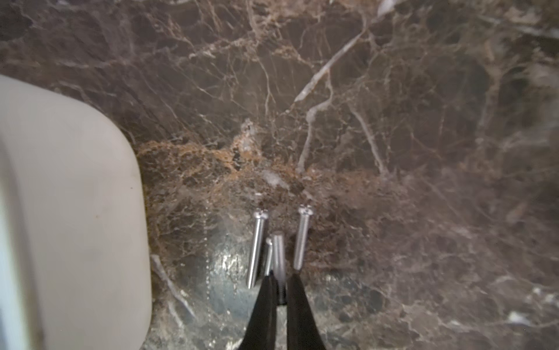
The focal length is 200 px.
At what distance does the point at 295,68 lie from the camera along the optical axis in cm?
10.2

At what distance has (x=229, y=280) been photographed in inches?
4.53

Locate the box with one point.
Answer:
(75, 212)

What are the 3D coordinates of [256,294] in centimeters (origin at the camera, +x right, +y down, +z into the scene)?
(-1.2, 6.5, 11.5)

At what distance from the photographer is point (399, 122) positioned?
101 mm

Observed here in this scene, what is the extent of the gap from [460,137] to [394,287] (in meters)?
0.082

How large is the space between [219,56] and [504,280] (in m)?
0.190

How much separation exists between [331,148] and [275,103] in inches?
1.46

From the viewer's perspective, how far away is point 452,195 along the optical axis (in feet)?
0.339

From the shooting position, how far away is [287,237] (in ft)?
0.363

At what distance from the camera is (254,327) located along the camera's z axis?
0.065 meters

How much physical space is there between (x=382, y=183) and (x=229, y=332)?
0.121 m

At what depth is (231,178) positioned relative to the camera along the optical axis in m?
0.109

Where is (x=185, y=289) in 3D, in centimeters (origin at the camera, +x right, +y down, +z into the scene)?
(-5.5, 6.3, 11.7)

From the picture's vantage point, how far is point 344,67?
0.100 metres

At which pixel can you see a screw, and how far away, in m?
[278,251], 0.108 m
